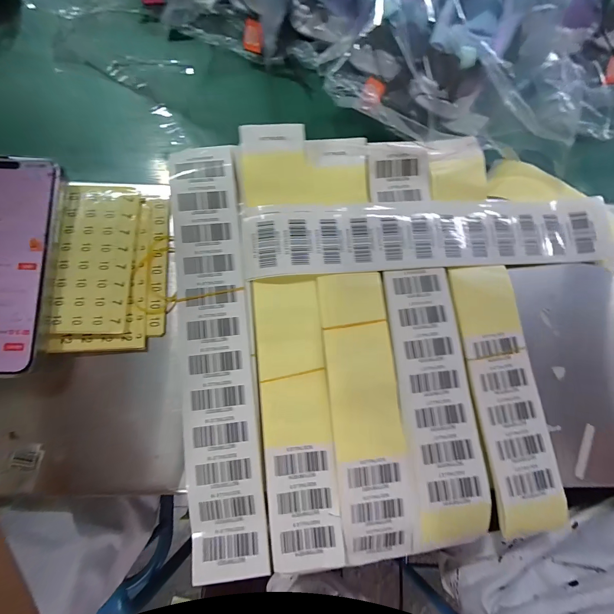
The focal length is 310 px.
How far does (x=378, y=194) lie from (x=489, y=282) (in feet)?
0.392

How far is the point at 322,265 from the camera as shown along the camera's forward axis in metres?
0.242

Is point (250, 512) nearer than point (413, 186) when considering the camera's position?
Yes

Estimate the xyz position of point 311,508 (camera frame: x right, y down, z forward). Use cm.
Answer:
(0.4, 14.6, 22.0)

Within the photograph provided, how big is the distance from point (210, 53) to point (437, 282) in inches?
12.32

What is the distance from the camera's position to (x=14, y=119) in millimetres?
318

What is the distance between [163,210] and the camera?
10.06 inches

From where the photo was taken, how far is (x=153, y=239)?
24.9 cm

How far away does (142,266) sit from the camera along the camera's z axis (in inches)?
9.58

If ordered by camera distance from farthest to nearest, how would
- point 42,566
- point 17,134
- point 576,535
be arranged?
point 17,134 > point 576,535 > point 42,566

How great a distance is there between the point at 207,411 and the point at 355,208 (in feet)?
0.650

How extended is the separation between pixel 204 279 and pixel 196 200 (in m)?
0.064

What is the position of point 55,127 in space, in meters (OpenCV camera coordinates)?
(-0.284, -0.203, 0.345)

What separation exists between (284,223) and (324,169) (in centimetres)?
5.7

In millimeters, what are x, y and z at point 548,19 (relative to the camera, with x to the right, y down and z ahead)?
(225, -268, 284)

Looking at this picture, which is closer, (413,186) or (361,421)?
(361,421)

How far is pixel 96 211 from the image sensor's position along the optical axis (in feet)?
0.785

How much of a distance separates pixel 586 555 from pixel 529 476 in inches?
4.82

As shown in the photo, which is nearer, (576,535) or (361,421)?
(361,421)

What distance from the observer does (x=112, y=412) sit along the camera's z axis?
1.042ft

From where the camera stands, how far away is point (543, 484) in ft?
0.761

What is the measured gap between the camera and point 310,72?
30.6cm

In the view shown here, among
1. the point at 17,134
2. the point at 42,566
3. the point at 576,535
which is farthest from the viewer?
the point at 17,134
